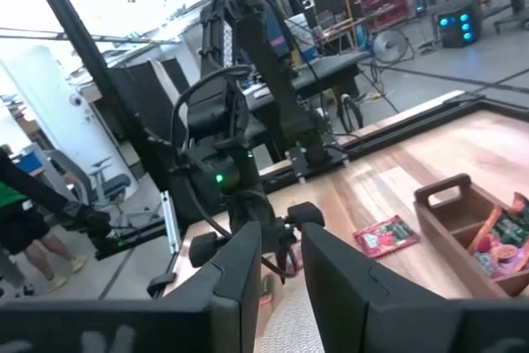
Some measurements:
### Which way, right or left, should the red tea sachet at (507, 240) be shifted to be centred horizontally in the image?
left

### For horizontal centring in the photo, must the brown wooden tray at (453, 219) travel left or right?
left

### Approaching the red tea sachet: gripper up or down in frame?
down

### In the direction the gripper is pointing, would moving 4.5 in leave the fingertips short of the red tea sachet?
yes

